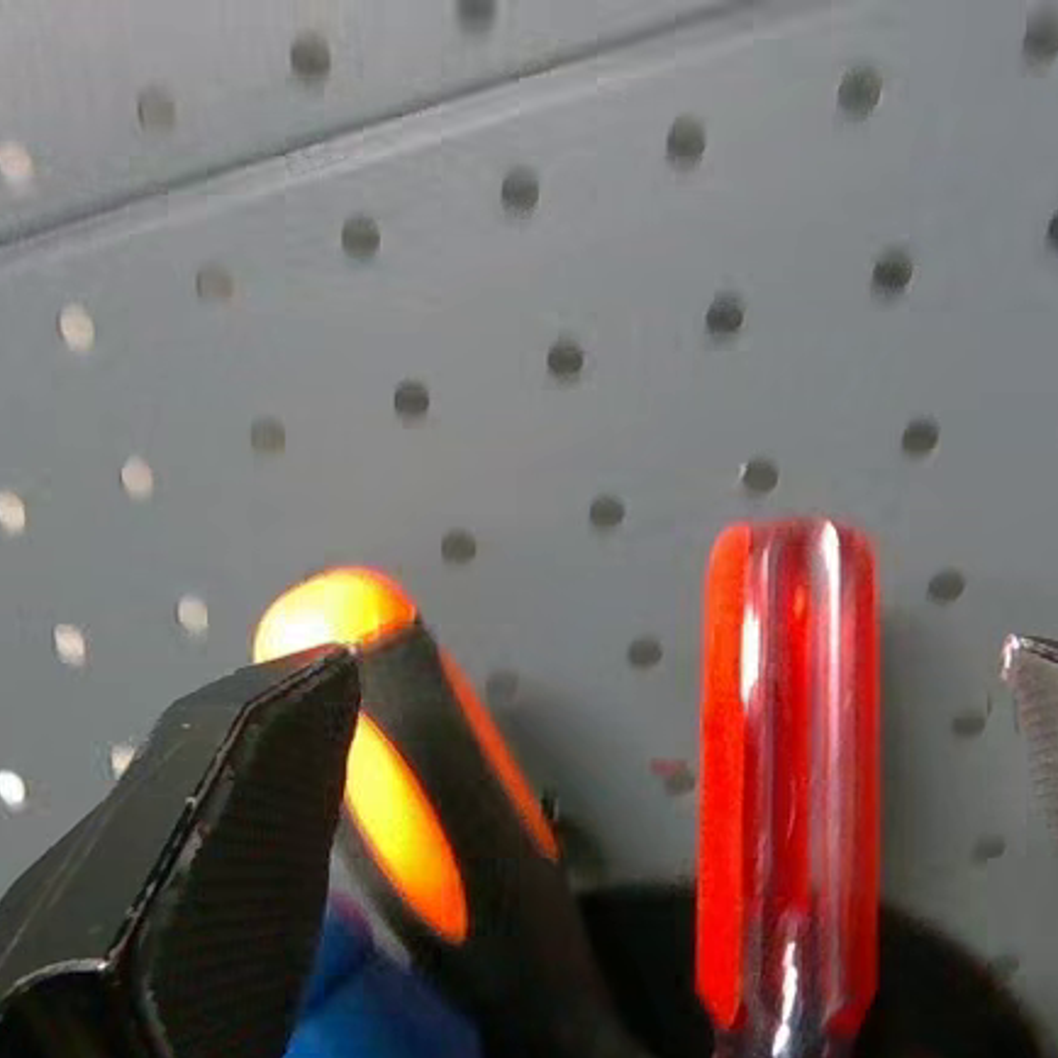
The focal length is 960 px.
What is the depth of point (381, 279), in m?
0.160
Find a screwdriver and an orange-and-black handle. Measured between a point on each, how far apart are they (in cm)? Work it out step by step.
Screwdriver: at (788, 705), depth: about 13.0 cm
Orange-and-black handle: at (447, 839), depth: about 12.7 cm
Difference in the image plane: about 4.9 cm
Depth difference = 13.0 - 12.7 = 0.3 cm
Distance = sqrt(difference in the image plane^2 + depth difference^2) = sqrt(4.9^2 + 0.3^2) = 4.9 cm
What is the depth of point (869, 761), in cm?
12.9
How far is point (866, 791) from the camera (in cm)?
12.8
